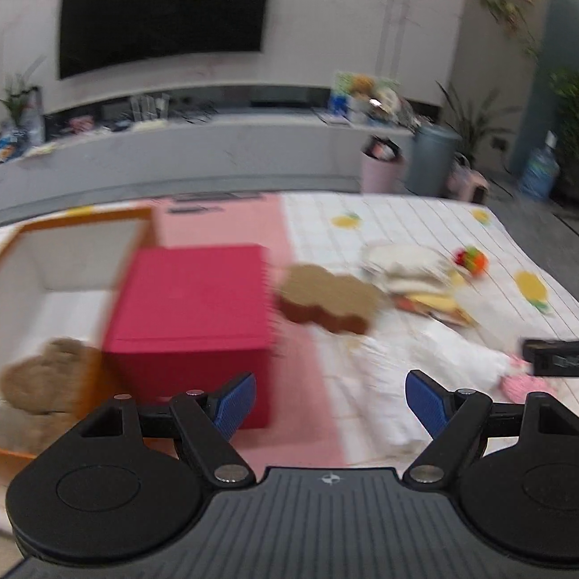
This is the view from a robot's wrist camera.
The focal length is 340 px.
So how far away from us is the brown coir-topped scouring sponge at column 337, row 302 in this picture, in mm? About 367 mm.
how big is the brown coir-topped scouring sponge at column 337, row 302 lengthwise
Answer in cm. About 11.0 cm.
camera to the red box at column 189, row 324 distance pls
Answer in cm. About 20.3 cm.
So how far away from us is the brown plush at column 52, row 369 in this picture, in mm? About 207 mm.
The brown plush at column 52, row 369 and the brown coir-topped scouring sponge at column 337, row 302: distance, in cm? About 29.9 cm.
